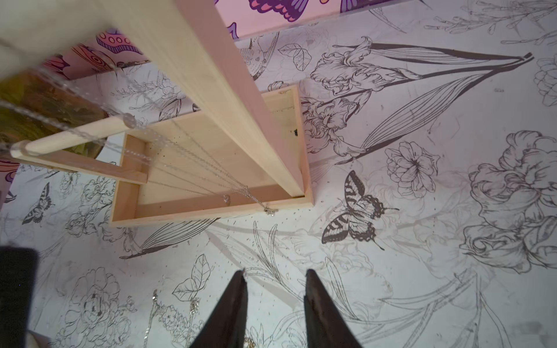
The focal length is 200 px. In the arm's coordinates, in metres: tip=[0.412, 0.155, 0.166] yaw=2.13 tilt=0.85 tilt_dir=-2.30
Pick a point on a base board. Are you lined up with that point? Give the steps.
Base board: at (148, 203)
Spot straight below the gripper: (312, 261)
Error right in the image ~ -0.269 m
Error up in the image ~ 0.076 m
Image right, in the arm's axes = (cos(yaw), sin(yaw)) = (cos(2.13), sin(2.13)) = (-0.531, 0.848)
Image up, in the arm's axes = (-sin(yaw), cos(yaw)) = (-0.848, -0.531)
Move = error right * image right + error up * image up = -0.269 * (-0.531, 0.848) + 0.076 * (-0.848, -0.531) = (0.078, -0.268) m
New position = tip + move = (0.412, 0.155) + (0.078, -0.268) = (0.490, -0.113) m
Length of the move = sqrt(0.078**2 + (-0.268)**2) = 0.279 m
Lined up (within 0.02 m)? 0.279 >= 0.02, so no
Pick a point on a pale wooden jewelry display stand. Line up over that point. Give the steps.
Pale wooden jewelry display stand: at (246, 128)
Spot straight below the gripper: (312, 261)
Error right in the image ~ -0.005 m
Error up in the image ~ 0.062 m
Image right, in the arm's axes = (cos(yaw), sin(yaw)) = (cos(2.13), sin(2.13)) = (-0.531, 0.848)
Image up, in the arm's axes = (-sin(yaw), cos(yaw)) = (-0.848, -0.531)
Move = error right * image right + error up * image up = -0.005 * (-0.531, 0.848) + 0.062 * (-0.848, -0.531) = (-0.050, -0.037) m
New position = tip + move = (0.412, 0.155) + (-0.050, -0.037) = (0.362, 0.118) m
Length of the move = sqrt((-0.050)**2 + (-0.037)**2) = 0.062 m
Lined up before moving (within 0.02 m)? 0.062 >= 0.02, so no
